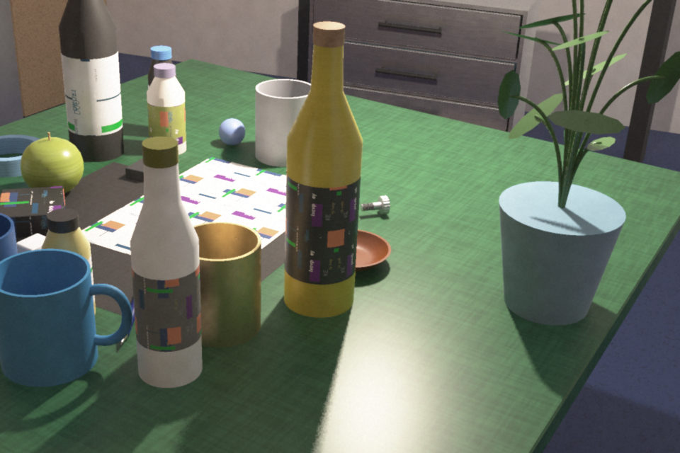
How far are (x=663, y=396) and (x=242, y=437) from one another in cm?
133.1

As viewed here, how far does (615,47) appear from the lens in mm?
876

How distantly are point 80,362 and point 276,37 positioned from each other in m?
2.894

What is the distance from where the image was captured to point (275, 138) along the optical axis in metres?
1.318

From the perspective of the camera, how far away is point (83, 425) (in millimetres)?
807

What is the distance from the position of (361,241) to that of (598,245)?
29.9cm

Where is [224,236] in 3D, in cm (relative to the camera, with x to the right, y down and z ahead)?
(-11.8, 1.0, 95.6)

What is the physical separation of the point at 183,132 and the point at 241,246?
1.469 feet

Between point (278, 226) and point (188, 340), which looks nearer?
point (188, 340)

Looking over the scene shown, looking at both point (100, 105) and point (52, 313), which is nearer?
point (52, 313)

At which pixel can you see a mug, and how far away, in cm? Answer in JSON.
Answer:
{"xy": [229, 283], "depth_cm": 89.1}

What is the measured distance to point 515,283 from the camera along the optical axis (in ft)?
3.225

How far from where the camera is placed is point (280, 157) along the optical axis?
4.362 feet

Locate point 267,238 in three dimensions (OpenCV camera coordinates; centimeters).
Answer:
(-8.8, 1.5, 113.4)

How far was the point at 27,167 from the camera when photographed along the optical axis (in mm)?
1179

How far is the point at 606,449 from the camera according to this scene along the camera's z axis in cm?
173.9

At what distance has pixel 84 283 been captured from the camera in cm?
84.2

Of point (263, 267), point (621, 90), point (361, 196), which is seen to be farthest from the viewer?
point (361, 196)
